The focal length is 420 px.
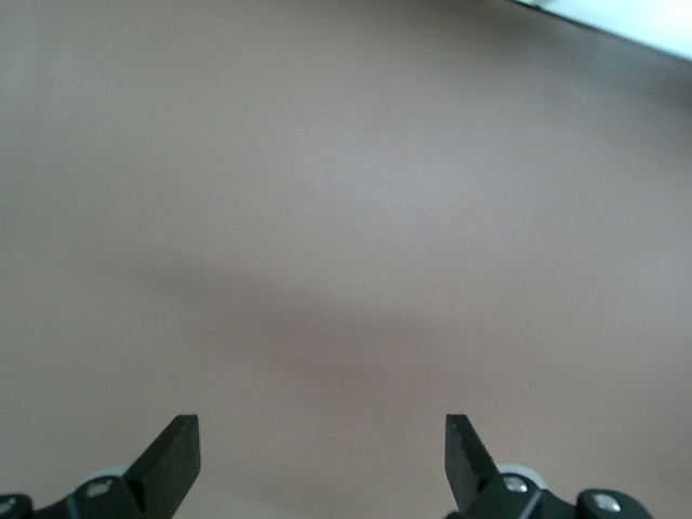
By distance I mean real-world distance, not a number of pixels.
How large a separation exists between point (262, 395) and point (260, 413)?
0.086 feet

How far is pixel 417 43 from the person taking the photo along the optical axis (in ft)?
1.74

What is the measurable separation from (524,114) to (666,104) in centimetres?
18.7

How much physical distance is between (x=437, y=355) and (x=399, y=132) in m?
0.30

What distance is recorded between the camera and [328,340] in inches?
22.07

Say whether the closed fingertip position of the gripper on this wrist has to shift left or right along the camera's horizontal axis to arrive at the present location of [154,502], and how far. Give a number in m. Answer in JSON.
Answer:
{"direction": "left", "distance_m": 0.045}

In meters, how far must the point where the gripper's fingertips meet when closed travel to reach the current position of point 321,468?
0.47

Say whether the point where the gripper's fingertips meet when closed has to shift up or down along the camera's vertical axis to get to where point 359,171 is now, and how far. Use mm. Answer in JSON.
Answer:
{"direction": "up", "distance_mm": 182}

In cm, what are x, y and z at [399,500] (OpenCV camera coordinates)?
(7.0, 32.9, 58.0)

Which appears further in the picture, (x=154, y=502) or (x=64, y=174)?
(x=64, y=174)

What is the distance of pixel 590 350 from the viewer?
0.57 m

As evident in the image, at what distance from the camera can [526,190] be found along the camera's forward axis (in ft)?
1.80

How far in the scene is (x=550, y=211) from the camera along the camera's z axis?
1.807 ft

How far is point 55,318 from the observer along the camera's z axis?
1.811 ft

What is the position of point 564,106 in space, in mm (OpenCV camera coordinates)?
(280, -205, 540)

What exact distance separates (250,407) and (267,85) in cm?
42.3

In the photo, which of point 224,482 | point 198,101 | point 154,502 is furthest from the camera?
point 224,482

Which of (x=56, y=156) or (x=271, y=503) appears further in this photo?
(x=271, y=503)

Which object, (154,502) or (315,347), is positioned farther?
(315,347)

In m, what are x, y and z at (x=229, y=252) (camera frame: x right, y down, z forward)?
(-0.157, -0.015, 0.549)

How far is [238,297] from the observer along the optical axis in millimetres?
554

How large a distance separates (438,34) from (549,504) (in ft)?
1.83

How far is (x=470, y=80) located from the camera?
53.5 centimetres

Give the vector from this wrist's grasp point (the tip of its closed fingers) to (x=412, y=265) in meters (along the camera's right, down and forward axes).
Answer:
(0.094, -0.061, 0.390)

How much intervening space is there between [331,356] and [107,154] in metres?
0.39

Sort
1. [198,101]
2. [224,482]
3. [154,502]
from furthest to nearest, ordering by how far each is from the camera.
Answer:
[224,482] > [198,101] > [154,502]

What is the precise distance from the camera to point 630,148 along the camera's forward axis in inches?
21.49
